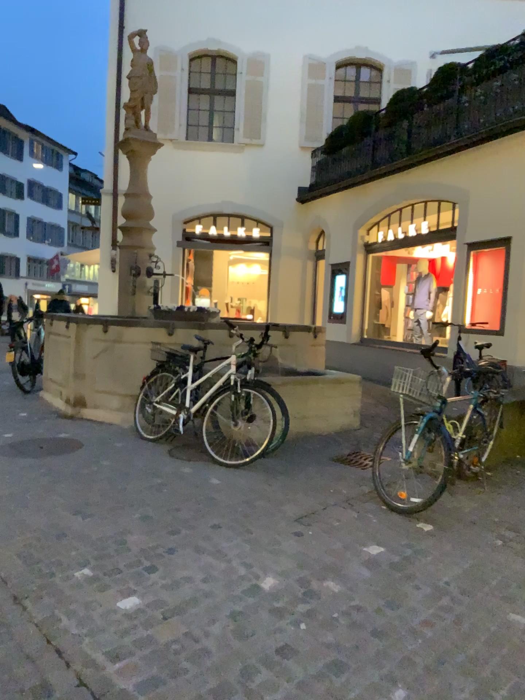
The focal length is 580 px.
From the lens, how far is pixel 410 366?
4.07m

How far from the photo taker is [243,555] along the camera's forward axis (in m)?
3.12

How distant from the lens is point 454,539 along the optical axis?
338 cm

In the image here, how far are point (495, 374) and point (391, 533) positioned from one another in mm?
1444

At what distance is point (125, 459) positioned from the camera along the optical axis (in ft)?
15.5

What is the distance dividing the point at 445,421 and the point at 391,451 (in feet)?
1.48

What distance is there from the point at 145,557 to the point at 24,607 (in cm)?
65

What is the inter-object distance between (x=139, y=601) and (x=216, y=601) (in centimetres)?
34

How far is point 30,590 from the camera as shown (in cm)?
272

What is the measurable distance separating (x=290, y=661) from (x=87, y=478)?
2.45 meters

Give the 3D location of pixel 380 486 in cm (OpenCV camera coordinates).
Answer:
(81, 98, 396)

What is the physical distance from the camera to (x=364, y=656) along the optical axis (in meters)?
2.27

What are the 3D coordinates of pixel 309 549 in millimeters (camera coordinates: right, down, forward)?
(261, 1136, 3199)

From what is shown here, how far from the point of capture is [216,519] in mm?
3588

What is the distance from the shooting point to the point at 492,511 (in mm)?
3799

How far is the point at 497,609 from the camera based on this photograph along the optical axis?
8.57 feet

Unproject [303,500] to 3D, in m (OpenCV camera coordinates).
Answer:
(0.29, 1.07, 3.95)
